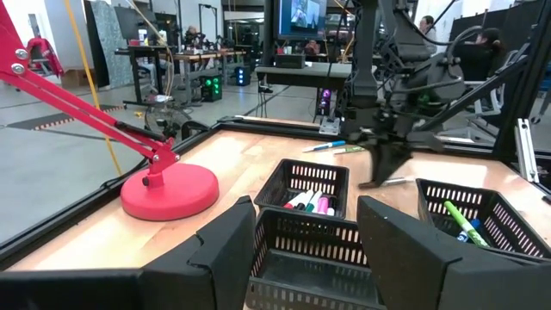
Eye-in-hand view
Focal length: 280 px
### How far back from the point at (286, 189) is the point at (40, 14) along the optical axis (mm)?
2975

### How far back from the point at (139, 210) is the point at (315, 170) along the optical axis (mm)?
84

### How far back from the point at (306, 37) is the point at (162, 61) along the optical axis (mm)?
2446

### How distant is the point at (306, 37) from the point at (315, 170) (mm)?
807

### What depth does the camera see the point at (211, 30) at (mm)?
4001

